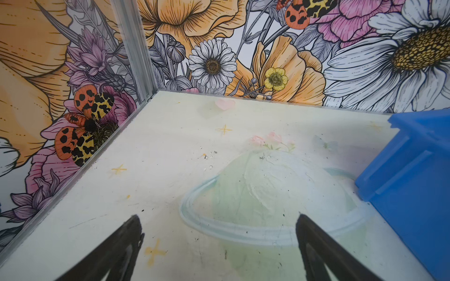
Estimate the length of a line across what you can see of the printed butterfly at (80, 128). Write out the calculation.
Real size ≈ 12.9 cm
Edge pixels: (70, 157), (96, 90)
Apparent size = sqrt((96 - 70)^2 + (157 - 90)^2) = 72 px
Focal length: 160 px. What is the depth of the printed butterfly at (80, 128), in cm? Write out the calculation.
Distance = focal length * real size / apparent size = 160 * 12.9 / 72 = 28.7 cm
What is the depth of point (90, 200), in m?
0.214
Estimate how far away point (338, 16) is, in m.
0.314
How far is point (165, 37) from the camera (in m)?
0.394
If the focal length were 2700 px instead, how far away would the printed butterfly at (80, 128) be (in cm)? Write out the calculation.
Distance = focal length * real size / apparent size = 2700 * 12.9 / 72 = 483.8 cm
